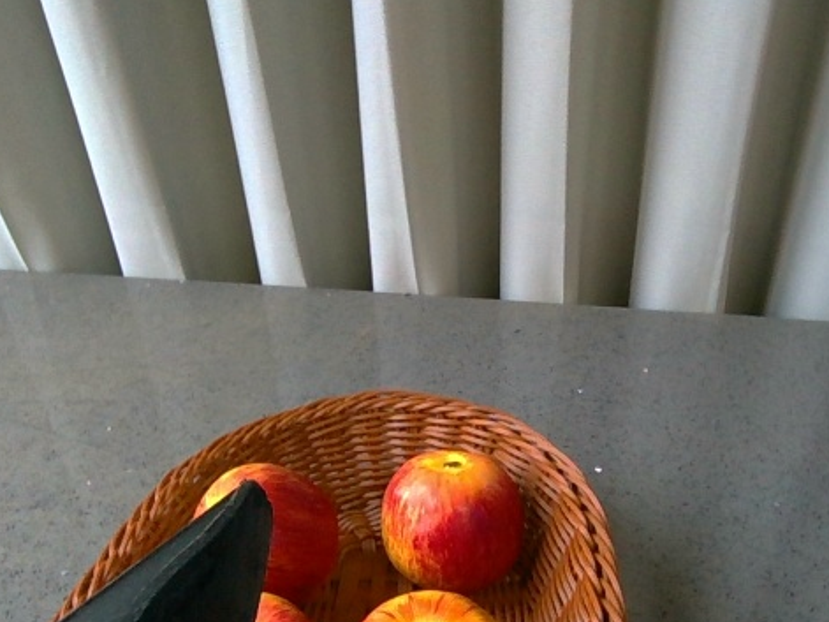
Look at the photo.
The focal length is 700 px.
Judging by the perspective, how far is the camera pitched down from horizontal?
about 27°
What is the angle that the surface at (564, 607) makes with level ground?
about 68°
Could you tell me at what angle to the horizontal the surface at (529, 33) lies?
about 86°
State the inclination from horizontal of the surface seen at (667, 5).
about 88°
